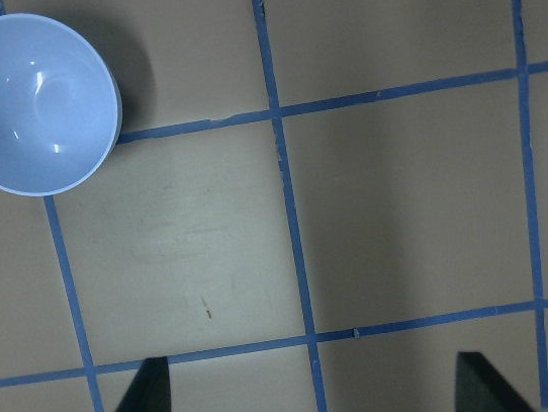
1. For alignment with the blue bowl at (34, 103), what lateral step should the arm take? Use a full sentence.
Relative to the jaws, the side-to-side position of the blue bowl at (34, 103) is 24.2 cm left.
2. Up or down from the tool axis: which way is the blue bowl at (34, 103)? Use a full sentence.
In the gripper frame, the vertical direction toward the blue bowl at (34, 103) is up.
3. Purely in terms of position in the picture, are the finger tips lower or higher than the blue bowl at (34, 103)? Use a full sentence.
In the picture, the finger tips appear lower than the blue bowl at (34, 103).
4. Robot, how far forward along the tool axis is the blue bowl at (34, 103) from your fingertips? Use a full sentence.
Depth-wise, along the approach, the blue bowl at (34, 103) lies in front of the fingers by 30.0 cm.
